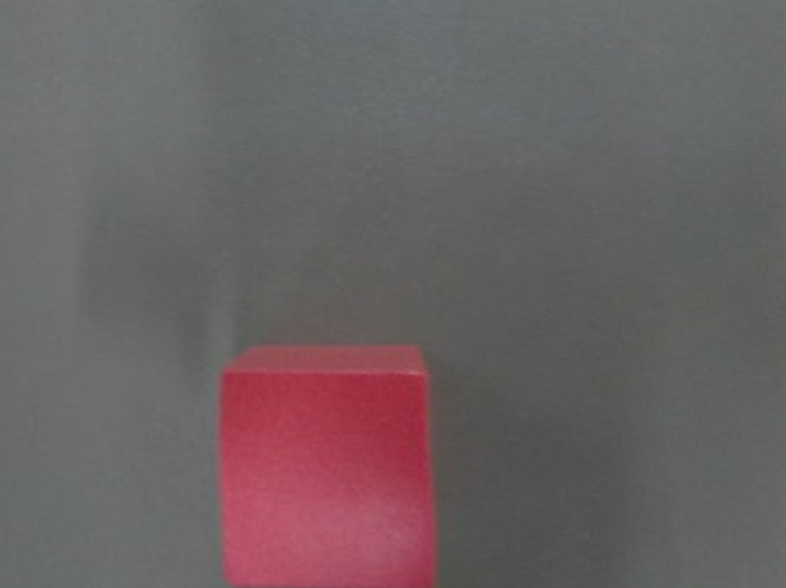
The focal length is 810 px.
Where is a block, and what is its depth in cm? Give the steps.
Position in the image: (326, 469)
Edge pixels: (221, 469), (431, 469)
Apparent span = 431 - 221 = 210 px
Real span ≈ 5.0 cm
Distance = focal length · real span / apparent span = 810 · 5.0 / 210 = 19.3 cm
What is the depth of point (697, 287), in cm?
24.0
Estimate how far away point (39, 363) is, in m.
0.252
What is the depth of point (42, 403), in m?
0.251
